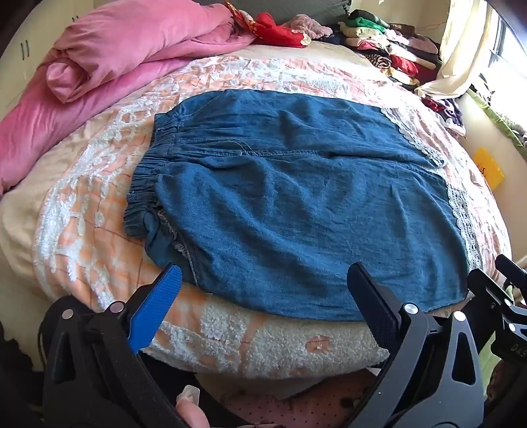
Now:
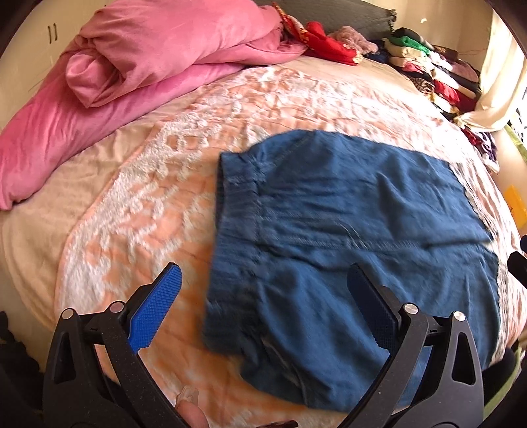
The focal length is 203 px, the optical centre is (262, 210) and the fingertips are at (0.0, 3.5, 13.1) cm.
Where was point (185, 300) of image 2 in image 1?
[118, 203]
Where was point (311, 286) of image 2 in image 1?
[198, 176]
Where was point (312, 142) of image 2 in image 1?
[222, 96]
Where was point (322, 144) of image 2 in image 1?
[229, 96]
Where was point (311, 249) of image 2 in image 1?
[206, 156]
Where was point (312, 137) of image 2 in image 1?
[223, 94]
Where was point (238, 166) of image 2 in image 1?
[165, 120]
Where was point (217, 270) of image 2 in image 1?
[136, 173]
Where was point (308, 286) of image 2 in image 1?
[196, 176]
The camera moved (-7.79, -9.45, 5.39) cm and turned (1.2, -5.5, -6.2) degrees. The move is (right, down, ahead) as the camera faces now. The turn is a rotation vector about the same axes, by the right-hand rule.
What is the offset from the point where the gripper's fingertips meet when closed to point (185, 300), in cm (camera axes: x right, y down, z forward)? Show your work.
In image 1: (118, 203)
Lens distortion: too large to triangulate
Estimated depth ≈ 14.8 cm
Right of the camera ≈ -6.4 cm
Down from the camera ≈ 7.5 cm
From the fingertips = (right, down, depth) − fingertips = (-6.4, 7.5, 14.8) − (0.0, 3.5, 13.1) = (-6.4, 4.0, 1.7) cm
Between the fingers? no
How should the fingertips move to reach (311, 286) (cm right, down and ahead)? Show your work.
In image 1: (198, 176)
Lens distortion: too large to triangulate
Estimated depth ≈ 14.2 cm
Right of the camera ≈ 3.6 cm
Down from the camera ≈ 5.8 cm
From the fingertips = (right, down, depth) − fingertips = (3.6, 5.8, 14.2) − (0.0, 3.5, 13.1) = (3.6, 2.3, 1.1) cm
Between the fingers? no
